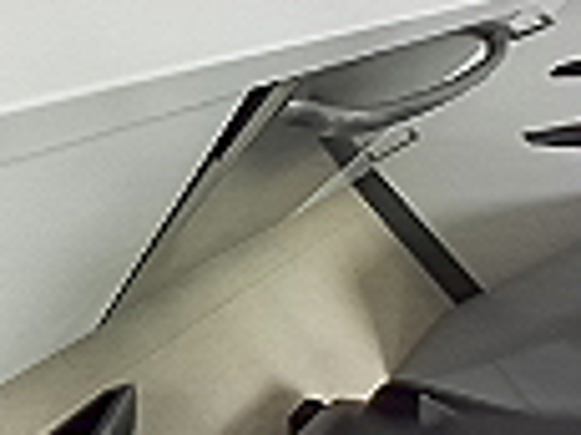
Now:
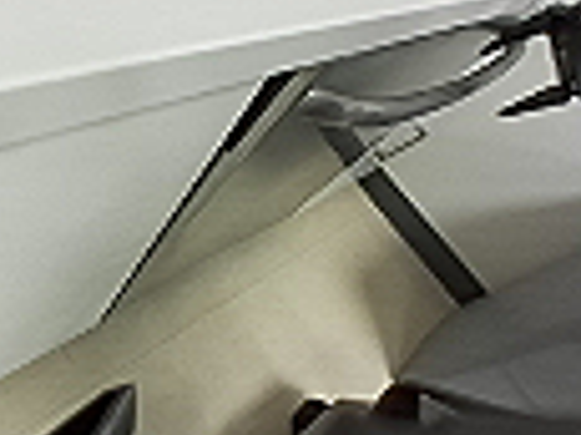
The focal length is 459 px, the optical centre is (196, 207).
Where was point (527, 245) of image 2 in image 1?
[521, 243]
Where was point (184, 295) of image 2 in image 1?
[182, 299]
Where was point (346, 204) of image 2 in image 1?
[340, 206]
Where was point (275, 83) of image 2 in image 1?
[260, 94]
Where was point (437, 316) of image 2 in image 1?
[432, 315]
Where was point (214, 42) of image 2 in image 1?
[195, 62]
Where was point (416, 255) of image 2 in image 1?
[411, 255]
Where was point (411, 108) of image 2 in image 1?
[395, 114]
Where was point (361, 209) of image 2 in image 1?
[356, 210]
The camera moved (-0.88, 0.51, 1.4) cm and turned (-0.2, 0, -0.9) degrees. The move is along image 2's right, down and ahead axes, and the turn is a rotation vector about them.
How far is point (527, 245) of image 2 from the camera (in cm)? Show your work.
In image 1: (521, 243)
Lens distortion: small
With the camera's turn undone = (521, 243) rotated by (0.2, 0, 0.9) degrees = (520, 246)
Disparity in x = 520 - 527 = -7 px, too small to triangulate
Estimated depth ≈ 131.8 cm
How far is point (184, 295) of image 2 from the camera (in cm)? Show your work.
In image 1: (182, 299)
Lens distortion: small
With the camera's turn undone = (182, 299) rotated by (0.2, 0, 0.9) degrees = (181, 297)
Disparity in x = 181 - 184 = -3 px, too small to triangulate
Estimated depth ≈ 115.8 cm
